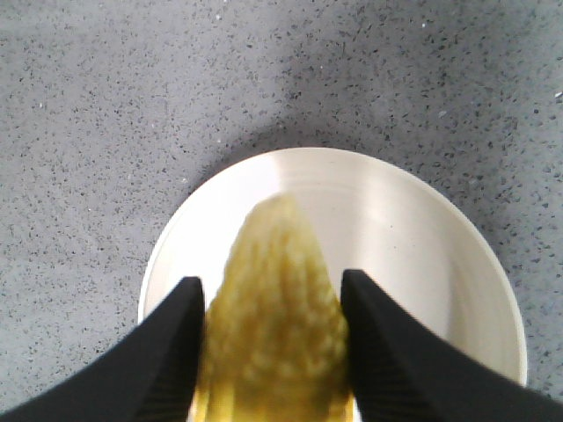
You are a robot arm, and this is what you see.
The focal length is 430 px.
Query: More than 0.32 metres between the camera and the surface at (282, 26)? Write 1 for yes and 0 for no.
Result: 0
Query: The surface at (139, 87) to the surface at (171, 44), how far?
Result: 0.033 metres
Query: Is the surface at (99, 374) more distant from the camera than 0.1 metres? Write 1 for yes and 0 for no.
Result: 0
Query: At what distance from the camera does the surface at (73, 171) appear?
Result: 0.282 metres
Query: what is distance of the surface at (442, 373) to the camera
Result: 0.071 metres
Query: Report the depth value at the surface at (171, 44).
Result: 0.262 metres
Query: If I drew a straight line from the surface at (252, 30) to the surface at (442, 373), how long would it be?
Result: 0.216 metres
